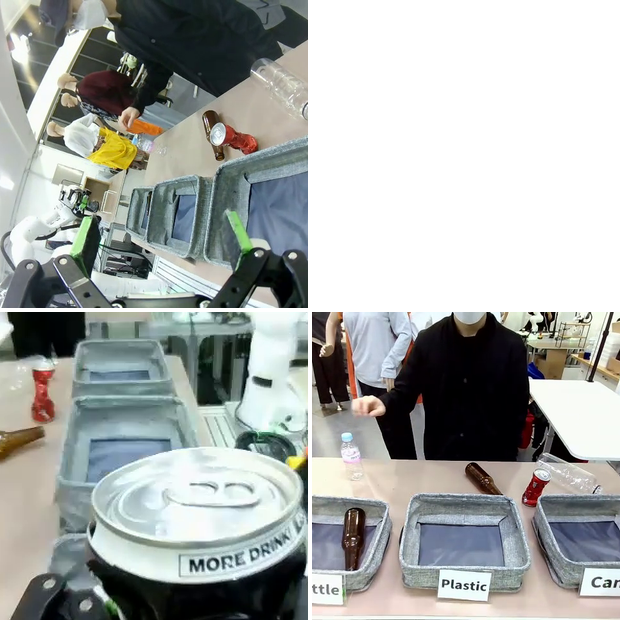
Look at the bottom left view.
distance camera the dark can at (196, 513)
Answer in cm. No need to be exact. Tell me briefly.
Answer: From the viewpoint of this photo, the dark can at (196, 513) is 10 cm away.
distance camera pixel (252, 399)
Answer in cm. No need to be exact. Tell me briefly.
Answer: From the viewpoint of this photo, pixel (252, 399) is 100 cm away.
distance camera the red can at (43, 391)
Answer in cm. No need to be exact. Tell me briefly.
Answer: From the viewpoint of this photo, the red can at (43, 391) is 77 cm away.
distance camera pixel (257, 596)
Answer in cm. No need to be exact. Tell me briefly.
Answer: From the viewpoint of this photo, pixel (257, 596) is 9 cm away.
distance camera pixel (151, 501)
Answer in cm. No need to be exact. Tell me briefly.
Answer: From the viewpoint of this photo, pixel (151, 501) is 11 cm away.
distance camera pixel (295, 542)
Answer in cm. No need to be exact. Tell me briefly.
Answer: From the viewpoint of this photo, pixel (295, 542) is 10 cm away.
